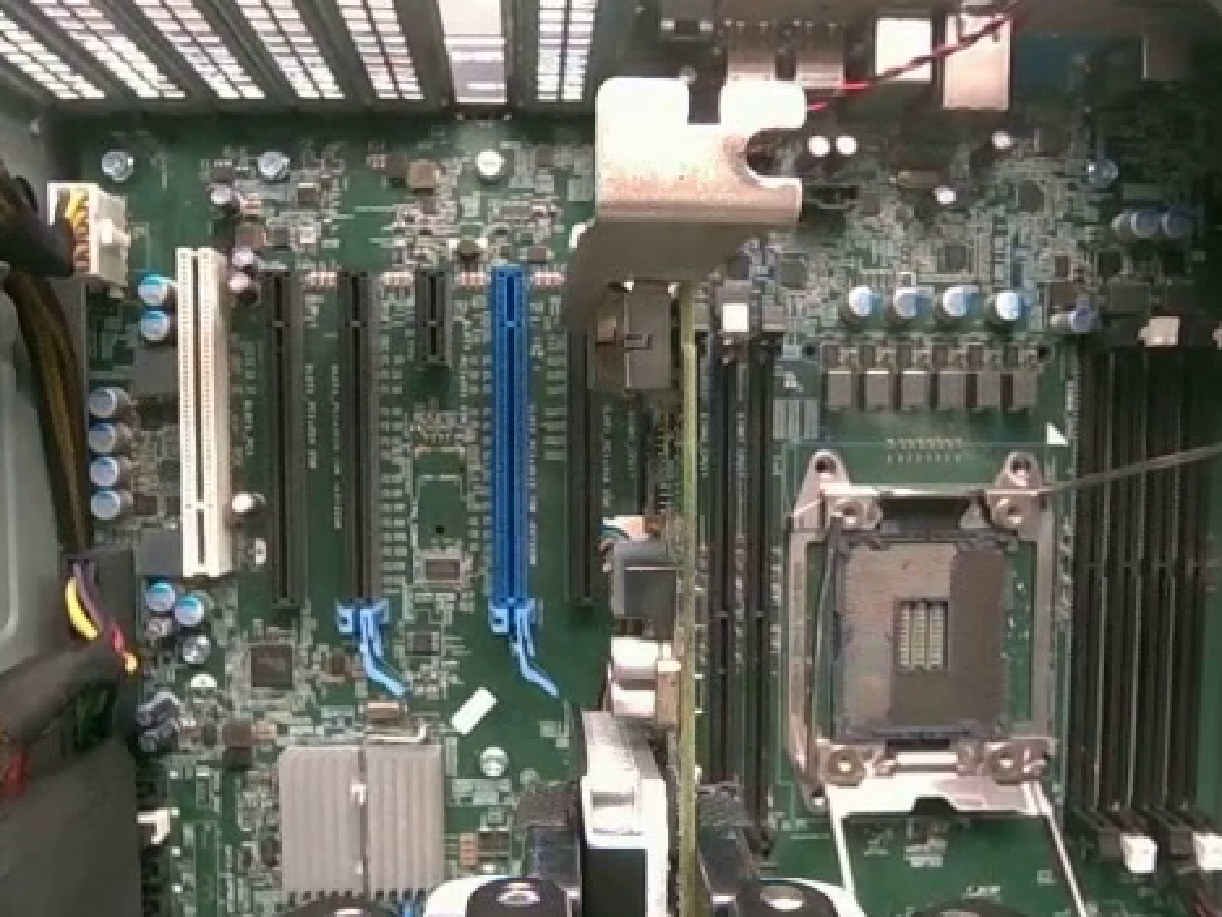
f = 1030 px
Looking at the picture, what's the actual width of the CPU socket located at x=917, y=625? About 7.7 centimeters.
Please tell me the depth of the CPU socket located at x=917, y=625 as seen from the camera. It's 28.9 centimeters away.
